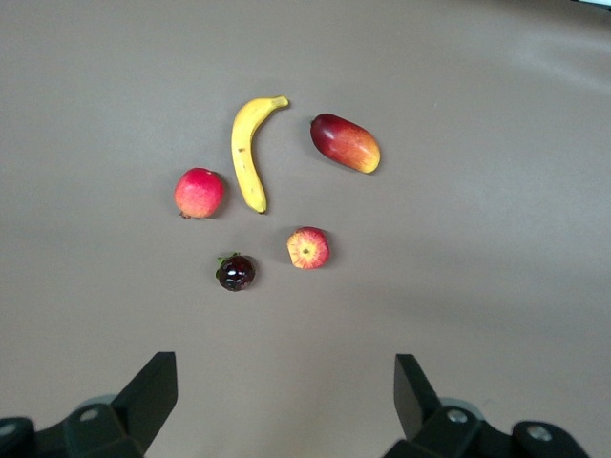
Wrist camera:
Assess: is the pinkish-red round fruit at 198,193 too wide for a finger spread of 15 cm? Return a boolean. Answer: false
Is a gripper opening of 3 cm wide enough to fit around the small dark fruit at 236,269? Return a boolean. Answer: false
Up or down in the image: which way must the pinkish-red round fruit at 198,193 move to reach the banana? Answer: up
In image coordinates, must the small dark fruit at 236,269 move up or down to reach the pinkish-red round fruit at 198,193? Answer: up
